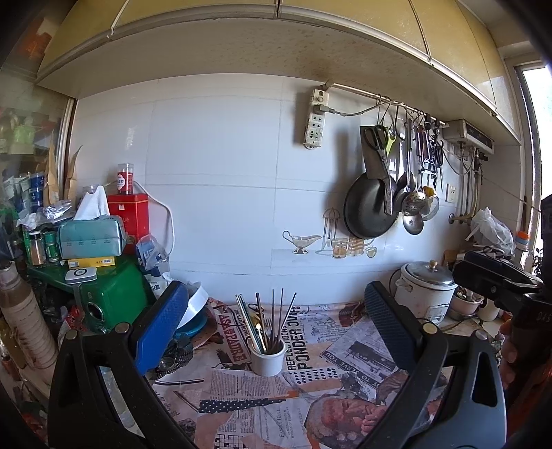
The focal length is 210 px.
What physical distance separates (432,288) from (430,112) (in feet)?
2.28

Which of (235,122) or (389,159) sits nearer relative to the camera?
(235,122)

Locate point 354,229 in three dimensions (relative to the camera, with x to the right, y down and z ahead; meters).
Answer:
(0.263, 0.025, 0.681)

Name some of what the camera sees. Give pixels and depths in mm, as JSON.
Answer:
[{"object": "green box", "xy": [110, 297], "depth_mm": 366}, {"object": "small white cup", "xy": [267, 357], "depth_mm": 435}, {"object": "newspaper-covered counter", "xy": [311, 397], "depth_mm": 388}]

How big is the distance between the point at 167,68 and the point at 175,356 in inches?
33.94

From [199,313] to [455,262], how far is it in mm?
1201

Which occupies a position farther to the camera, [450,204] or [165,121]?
[450,204]

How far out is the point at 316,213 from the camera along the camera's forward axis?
0.70 m

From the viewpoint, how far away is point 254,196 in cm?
66.8

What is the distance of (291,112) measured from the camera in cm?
62.7

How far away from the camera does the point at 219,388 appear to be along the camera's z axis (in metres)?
0.40

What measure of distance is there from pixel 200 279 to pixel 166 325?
66.6cm

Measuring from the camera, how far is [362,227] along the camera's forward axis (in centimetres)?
66.2

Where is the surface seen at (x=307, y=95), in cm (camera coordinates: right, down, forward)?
(10.5, -42.6, 62.0)

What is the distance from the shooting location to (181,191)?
2.087 feet

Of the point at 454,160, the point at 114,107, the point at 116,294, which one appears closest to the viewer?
the point at 116,294

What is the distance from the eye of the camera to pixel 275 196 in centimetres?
67.6

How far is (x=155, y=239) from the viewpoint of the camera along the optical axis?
595mm
